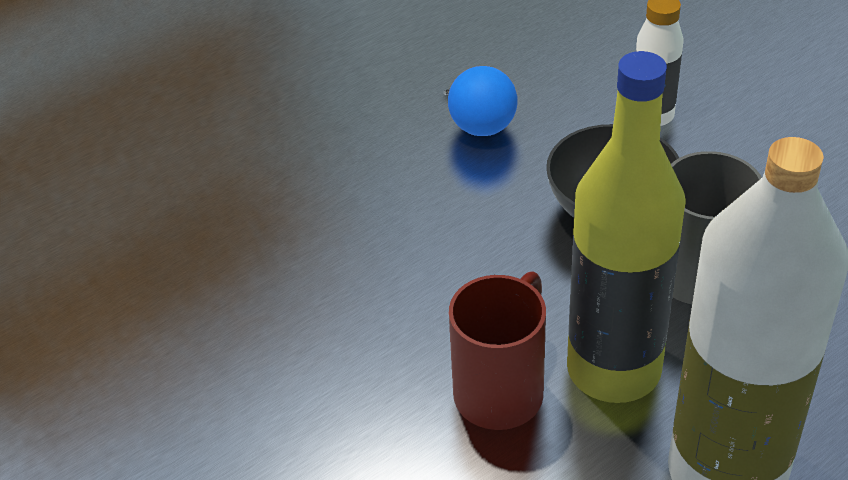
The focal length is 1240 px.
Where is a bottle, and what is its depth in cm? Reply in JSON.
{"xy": [625, 246], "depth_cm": 84.8}
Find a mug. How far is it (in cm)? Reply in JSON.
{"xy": [504, 370], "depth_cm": 90.8}
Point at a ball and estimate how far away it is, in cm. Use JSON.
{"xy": [482, 101], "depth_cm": 115.6}
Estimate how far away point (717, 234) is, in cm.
75.4
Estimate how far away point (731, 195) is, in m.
1.041
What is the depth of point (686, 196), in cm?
105.2
